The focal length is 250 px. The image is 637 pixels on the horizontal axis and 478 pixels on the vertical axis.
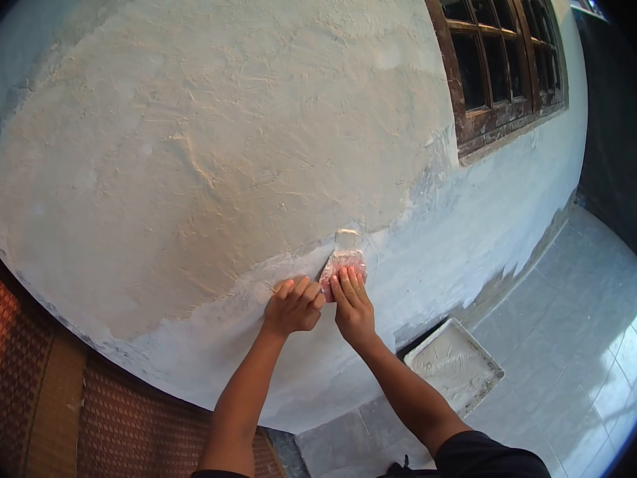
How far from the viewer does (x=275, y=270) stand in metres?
0.41

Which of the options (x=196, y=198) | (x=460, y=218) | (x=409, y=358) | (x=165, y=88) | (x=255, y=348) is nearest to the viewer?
(x=165, y=88)

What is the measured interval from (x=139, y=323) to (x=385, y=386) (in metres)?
0.47

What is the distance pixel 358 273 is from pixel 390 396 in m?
0.24

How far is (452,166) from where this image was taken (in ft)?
1.43

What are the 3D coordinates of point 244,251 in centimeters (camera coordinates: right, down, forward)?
(-11.5, 1.9, 36.9)

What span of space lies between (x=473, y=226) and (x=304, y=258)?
503mm

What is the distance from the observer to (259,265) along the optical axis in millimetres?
394

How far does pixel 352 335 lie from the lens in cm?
42.0

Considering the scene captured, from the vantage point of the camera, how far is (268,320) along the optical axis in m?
0.44

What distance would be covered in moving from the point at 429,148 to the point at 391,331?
565mm

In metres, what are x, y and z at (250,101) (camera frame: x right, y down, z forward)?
(-0.081, -0.170, 0.258)

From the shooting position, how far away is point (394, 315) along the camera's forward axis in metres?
0.67

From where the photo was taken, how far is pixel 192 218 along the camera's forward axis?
0.31 m

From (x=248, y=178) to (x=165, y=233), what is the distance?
5.69 inches

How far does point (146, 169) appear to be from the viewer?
0.24 m

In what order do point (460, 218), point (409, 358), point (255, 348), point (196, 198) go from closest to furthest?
point (196, 198), point (255, 348), point (460, 218), point (409, 358)

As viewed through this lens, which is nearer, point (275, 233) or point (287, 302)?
point (275, 233)

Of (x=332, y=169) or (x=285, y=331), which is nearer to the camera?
(x=332, y=169)

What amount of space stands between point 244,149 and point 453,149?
396 mm

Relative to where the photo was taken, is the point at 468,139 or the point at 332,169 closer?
the point at 332,169

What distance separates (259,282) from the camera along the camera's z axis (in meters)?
0.41

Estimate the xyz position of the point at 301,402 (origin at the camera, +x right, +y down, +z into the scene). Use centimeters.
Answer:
(-5.9, 66.3, 83.0)
